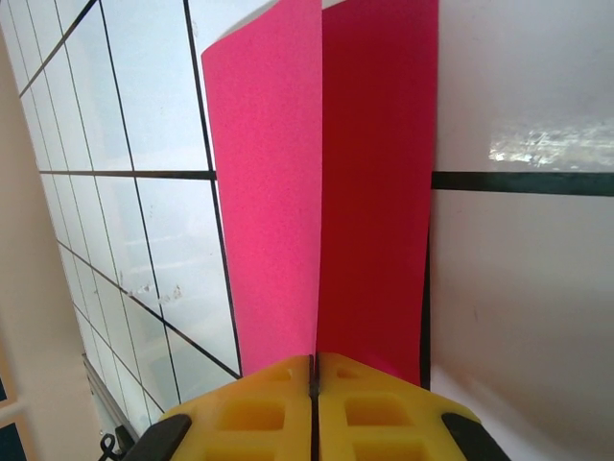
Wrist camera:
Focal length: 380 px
Operator: Depth of point (x=398, y=244) from the viewer in cm? Just the number.
Robot: 8.9
Operator: does the camera sit more than 12 cm from point (x=431, y=203)
Yes or no?
Robot: no
Operator: How far do you reckon point (x=211, y=156) is from point (x=140, y=318) in cm? Just the number.
Robot: 20.0
Operator: From where this photo was taken, how far away is point (x=232, y=84) in cm? Just the number.
Robot: 12.4
Operator: What's the camera depth reading for point (x=211, y=156) in cm? Just the number.
Robot: 15.6
Operator: In this image, is point (x=140, y=318) over 50 cm away from the camera? Yes or no?
Robot: no
